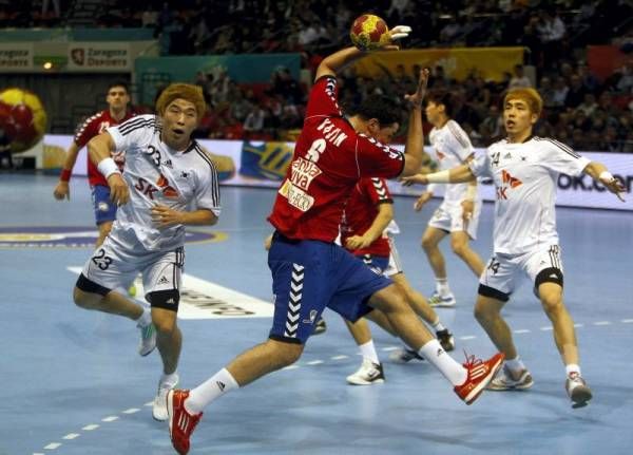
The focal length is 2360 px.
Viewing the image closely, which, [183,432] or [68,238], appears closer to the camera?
[183,432]

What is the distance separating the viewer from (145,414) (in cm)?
1371

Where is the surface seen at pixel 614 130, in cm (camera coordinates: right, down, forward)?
(521, -170, 4131)

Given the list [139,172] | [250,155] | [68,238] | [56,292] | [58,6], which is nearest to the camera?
[139,172]

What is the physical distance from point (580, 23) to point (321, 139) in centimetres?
3789

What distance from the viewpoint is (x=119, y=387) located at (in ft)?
49.3

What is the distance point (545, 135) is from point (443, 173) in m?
27.3

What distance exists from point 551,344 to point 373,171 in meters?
5.92

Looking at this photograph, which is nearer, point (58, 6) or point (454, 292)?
point (454, 292)

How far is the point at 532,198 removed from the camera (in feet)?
48.6

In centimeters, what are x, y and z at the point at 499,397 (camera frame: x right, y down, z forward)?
(114, 106, 1474)

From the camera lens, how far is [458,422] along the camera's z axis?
13428 millimetres

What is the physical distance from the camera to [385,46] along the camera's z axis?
12455 millimetres

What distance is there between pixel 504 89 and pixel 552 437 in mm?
34340

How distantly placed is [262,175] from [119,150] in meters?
35.2

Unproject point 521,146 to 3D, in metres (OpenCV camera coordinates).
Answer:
(1.30, -0.51, 14.98)

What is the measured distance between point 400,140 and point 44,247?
1872 centimetres

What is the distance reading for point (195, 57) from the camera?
61283 millimetres

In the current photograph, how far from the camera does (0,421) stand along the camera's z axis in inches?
521

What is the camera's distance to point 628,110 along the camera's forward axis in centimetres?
4307

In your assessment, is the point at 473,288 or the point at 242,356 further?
the point at 473,288

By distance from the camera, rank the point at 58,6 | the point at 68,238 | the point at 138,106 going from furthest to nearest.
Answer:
the point at 58,6, the point at 138,106, the point at 68,238

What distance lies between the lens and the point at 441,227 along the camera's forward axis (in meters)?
21.9
